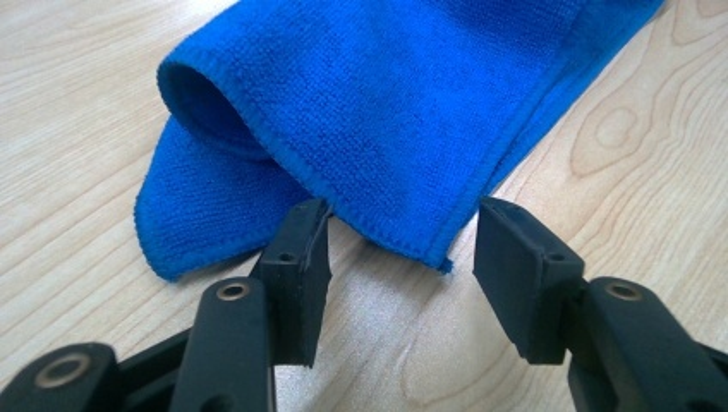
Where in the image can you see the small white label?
can't see any small white label

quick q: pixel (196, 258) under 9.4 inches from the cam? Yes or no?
yes

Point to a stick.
can't see any stick

